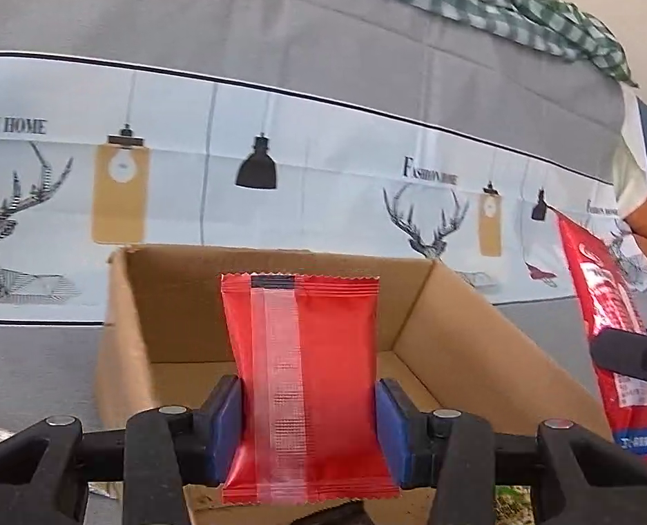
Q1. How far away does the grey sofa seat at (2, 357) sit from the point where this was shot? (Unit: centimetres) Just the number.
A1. 34.5

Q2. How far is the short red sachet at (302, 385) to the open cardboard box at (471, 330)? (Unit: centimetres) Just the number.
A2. 29.5

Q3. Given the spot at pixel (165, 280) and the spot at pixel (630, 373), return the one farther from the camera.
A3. spot at pixel (165, 280)

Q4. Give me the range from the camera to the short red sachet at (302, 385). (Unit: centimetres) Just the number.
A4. 15.1

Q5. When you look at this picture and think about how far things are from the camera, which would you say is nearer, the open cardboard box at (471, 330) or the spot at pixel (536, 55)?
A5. open cardboard box at (471, 330)

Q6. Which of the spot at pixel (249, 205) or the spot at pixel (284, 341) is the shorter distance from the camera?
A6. spot at pixel (284, 341)

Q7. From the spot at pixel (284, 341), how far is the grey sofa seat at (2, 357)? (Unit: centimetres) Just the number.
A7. 31.0

